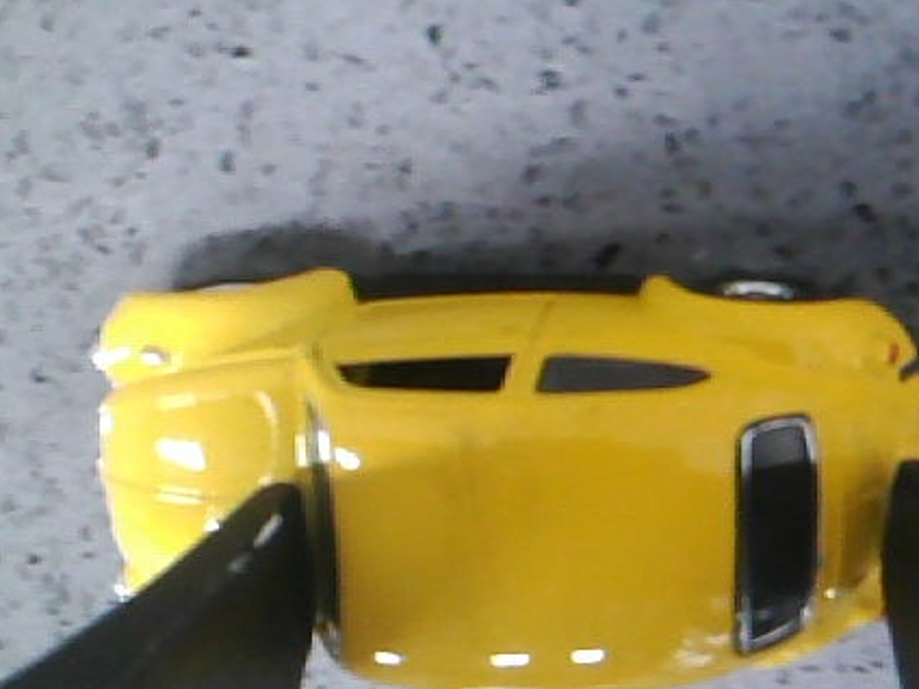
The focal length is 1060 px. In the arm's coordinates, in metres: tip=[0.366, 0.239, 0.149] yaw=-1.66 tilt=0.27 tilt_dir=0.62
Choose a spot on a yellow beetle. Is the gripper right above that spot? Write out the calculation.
Yellow beetle: at (573, 492)
Spot straight below the gripper: (620, 553)
Offset right in the image ≈ -0.003 m
Offset up in the image ≈ 0.011 m
Image right, in the arm's axes = (cos(yaw), sin(yaw)) = (cos(-1.66), sin(-1.66)) = (-0.089, -0.996)
Image up, in the arm's axes = (-sin(yaw), cos(yaw)) = (0.996, -0.089)
Move = offset right · image right + offset up · image up = -0.003 · (-0.089, -0.996) + 0.011 · (0.996, -0.089) = (0.011, 0.002) m
New position = tip + move = (0.366, 0.239) + (0.011, 0.002) = (0.377, 0.241) m
Distance to move = √(0.011² + 0.002²) = 0.011 m
Lined up (within 0.02 m)? 0.011 < 0.02, so yes
